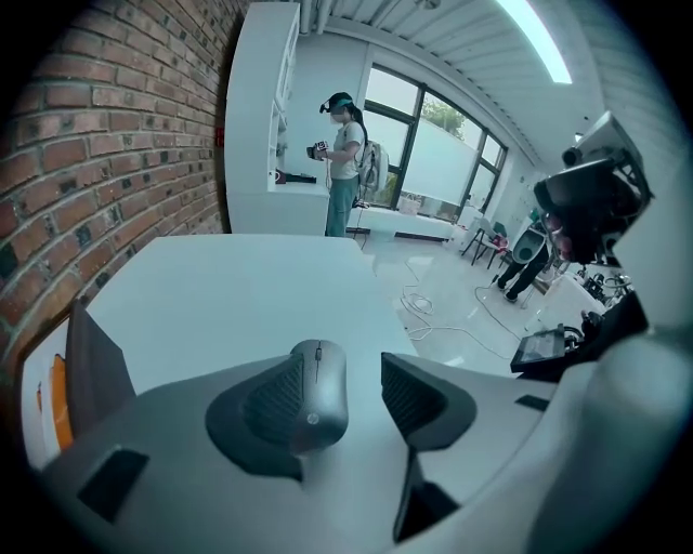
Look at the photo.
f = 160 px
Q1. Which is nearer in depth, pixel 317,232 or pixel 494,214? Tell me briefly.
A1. Comparing how far pixel 317,232 and pixel 494,214 are from the camera, the nearer is pixel 317,232.

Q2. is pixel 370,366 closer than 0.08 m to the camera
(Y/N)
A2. N.

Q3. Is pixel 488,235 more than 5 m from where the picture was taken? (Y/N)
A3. N.

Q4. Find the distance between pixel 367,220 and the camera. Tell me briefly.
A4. In camera coordinates, pixel 367,220 has a depth of 2.46 m.

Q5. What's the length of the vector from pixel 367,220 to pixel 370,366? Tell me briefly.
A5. The estimated distance from pixel 370,366 to pixel 367,220 is 2.51 m.

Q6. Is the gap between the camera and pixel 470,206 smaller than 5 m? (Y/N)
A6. Y.

